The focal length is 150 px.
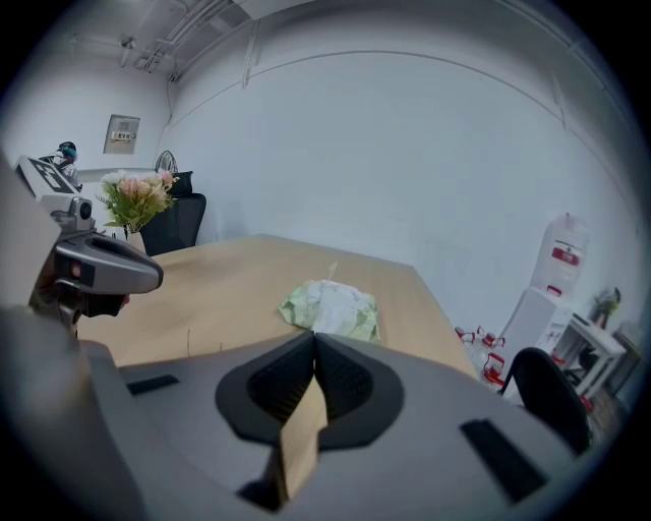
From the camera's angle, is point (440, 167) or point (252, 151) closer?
point (440, 167)

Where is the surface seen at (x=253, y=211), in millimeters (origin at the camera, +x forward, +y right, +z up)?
(1027, -475, 345)

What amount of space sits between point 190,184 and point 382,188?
3.526 feet

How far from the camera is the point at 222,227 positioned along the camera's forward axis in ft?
3.88

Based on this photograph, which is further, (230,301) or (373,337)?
(230,301)

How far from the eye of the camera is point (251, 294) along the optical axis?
0.35m

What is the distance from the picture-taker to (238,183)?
1.02 m

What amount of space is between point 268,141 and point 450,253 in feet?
4.28

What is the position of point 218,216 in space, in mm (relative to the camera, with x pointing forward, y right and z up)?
(1172, -886, 375)

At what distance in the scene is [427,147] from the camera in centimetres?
58.2

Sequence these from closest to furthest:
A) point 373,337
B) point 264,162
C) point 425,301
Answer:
point 373,337, point 425,301, point 264,162

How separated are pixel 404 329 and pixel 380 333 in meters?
0.07

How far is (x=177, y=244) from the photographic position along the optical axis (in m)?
0.73

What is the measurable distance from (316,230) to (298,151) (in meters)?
0.51

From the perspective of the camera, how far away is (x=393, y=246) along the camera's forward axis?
2.543 ft

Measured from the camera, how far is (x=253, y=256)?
57.8 centimetres

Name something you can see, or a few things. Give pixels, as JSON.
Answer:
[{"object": "pack", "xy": [346, 310]}]

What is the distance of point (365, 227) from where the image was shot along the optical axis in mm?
803
